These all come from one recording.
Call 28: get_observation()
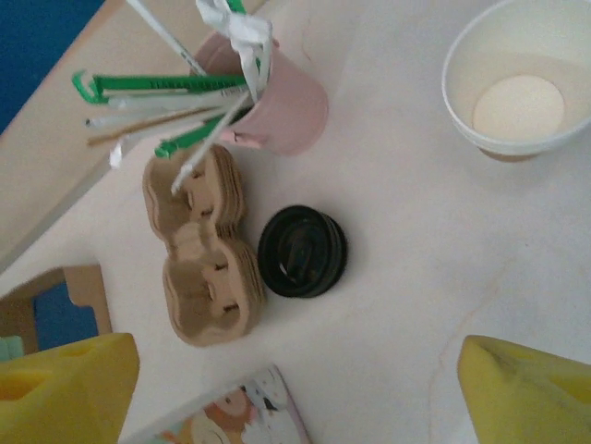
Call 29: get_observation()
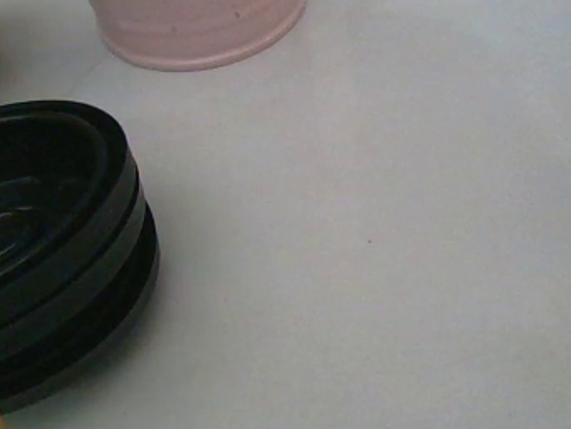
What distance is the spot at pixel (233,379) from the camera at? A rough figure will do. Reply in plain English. From where the picture was taken, the spot at pixel (233,379) is about 7 in away.
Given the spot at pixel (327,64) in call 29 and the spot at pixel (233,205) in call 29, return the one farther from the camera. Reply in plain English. Ranking the spot at pixel (327,64) in call 29 and the spot at pixel (233,205) in call 29 by depth, the farther comes out as the spot at pixel (327,64) in call 29.
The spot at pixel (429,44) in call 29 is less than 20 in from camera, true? yes
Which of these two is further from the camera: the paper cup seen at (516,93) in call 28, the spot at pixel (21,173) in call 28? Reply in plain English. Of the paper cup seen at (516,93) in call 28 and the spot at pixel (21,173) in call 28, the camera is farther from the spot at pixel (21,173) in call 28.
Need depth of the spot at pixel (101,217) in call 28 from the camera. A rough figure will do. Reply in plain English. The spot at pixel (101,217) in call 28 is at a depth of 22 in.
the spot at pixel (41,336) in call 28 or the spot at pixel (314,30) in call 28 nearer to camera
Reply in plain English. In the comparison between the spot at pixel (41,336) in call 28 and the spot at pixel (314,30) in call 28, the closer to the camera is the spot at pixel (314,30) in call 28.
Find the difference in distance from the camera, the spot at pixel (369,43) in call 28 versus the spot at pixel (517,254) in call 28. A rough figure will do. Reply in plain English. The difference in camera distance, the spot at pixel (369,43) in call 28 minus the spot at pixel (517,254) in call 28, is 3 in.
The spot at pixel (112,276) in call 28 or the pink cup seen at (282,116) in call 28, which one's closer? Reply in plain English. Of the two, the pink cup seen at (282,116) in call 28 and the spot at pixel (112,276) in call 28, the one nearest the camera is the pink cup seen at (282,116) in call 28.
